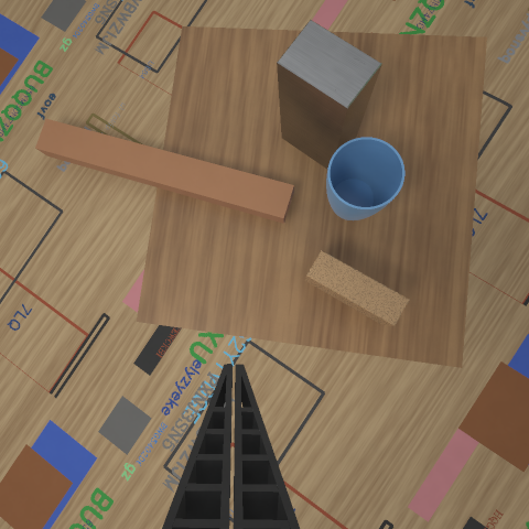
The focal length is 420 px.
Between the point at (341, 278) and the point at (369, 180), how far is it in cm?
11.1

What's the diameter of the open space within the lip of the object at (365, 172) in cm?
5.6

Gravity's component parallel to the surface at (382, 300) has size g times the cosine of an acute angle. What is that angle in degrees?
90

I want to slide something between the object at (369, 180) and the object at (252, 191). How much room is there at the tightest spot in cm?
3.1

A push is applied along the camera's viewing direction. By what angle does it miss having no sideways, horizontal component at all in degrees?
8

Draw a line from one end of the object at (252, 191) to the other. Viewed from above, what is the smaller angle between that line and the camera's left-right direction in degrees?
17

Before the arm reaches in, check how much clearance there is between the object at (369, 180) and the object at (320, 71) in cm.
0.5

